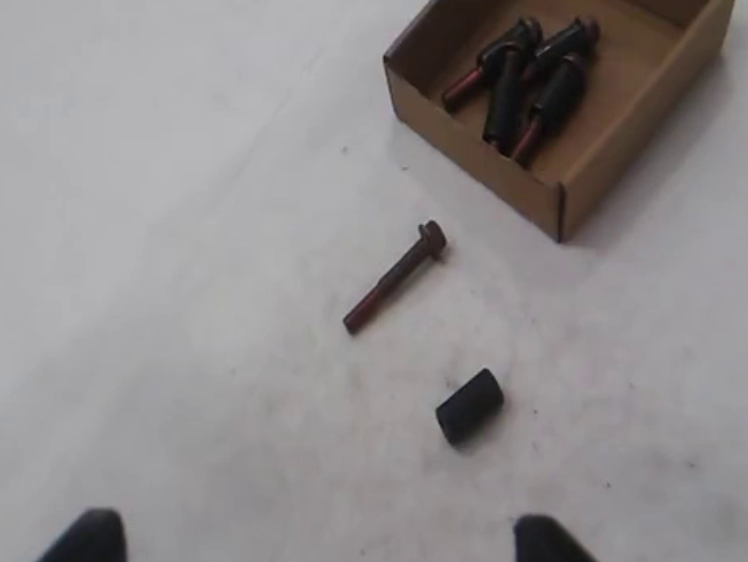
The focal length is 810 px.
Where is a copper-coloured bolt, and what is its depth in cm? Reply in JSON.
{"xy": [392, 278], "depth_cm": 42.6}
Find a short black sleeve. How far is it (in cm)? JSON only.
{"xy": [469, 407], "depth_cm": 37.5}
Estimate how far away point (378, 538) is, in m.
0.37
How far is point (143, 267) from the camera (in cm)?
47.7
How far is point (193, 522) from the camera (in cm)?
40.5
